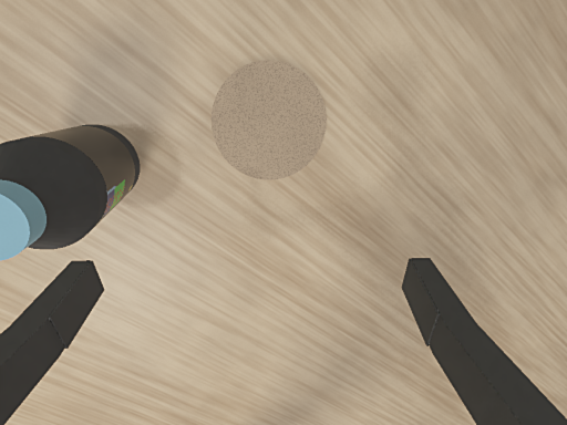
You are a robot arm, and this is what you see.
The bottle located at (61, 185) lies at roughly 14.8 centimeters from the camera.
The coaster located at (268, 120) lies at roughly 24.3 centimeters from the camera.
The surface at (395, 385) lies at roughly 36.6 centimeters from the camera.
